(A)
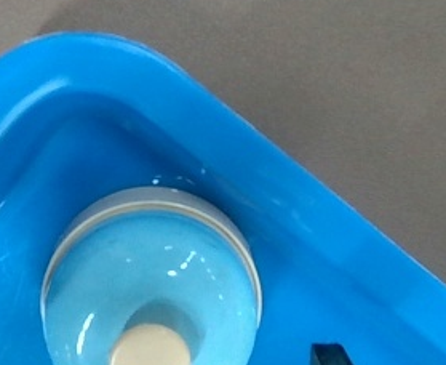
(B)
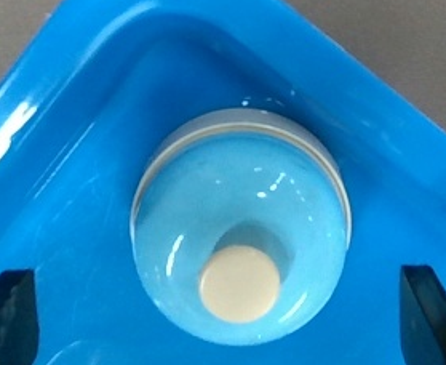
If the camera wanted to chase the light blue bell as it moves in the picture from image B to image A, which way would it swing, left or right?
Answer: left
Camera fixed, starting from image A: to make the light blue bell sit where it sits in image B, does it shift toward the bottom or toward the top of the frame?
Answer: toward the top
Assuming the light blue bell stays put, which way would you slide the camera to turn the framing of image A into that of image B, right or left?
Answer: left
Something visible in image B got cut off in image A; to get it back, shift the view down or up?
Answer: down
